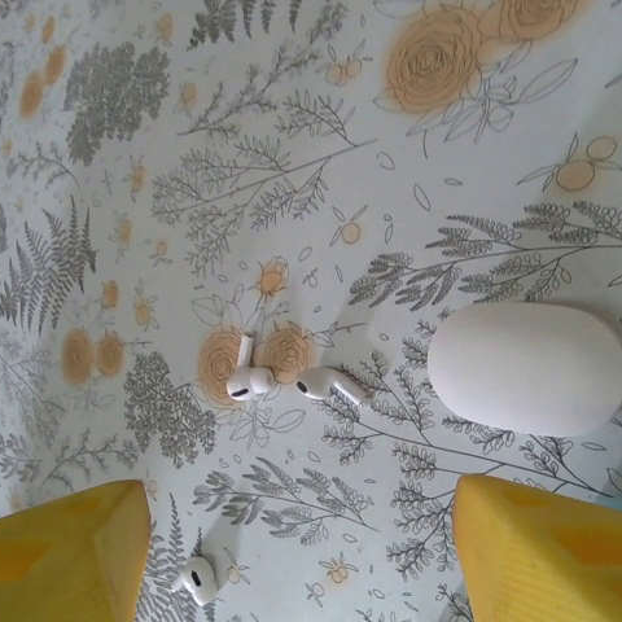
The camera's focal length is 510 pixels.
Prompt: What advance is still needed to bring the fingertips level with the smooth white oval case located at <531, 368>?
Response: 61 millimeters from the fingertips.

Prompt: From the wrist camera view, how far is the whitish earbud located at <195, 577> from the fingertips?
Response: That's about 195 millimeters.

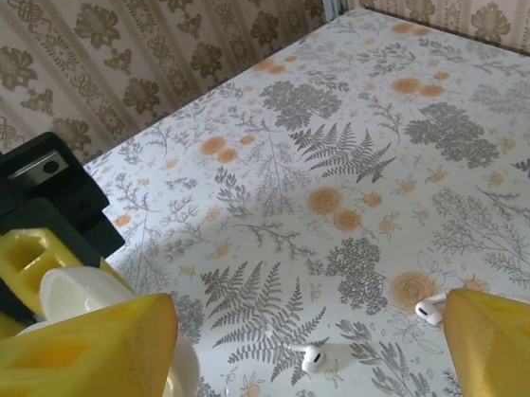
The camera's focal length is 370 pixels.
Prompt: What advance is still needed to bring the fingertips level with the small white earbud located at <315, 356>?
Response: 144 millimeters from the fingertips.

